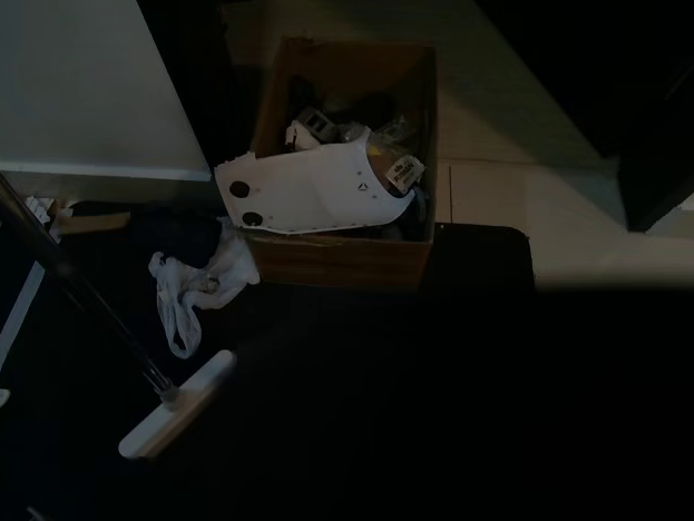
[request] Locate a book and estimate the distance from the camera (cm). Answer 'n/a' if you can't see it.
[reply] n/a
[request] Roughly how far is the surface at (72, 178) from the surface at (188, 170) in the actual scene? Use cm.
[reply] approximately 18 centimeters
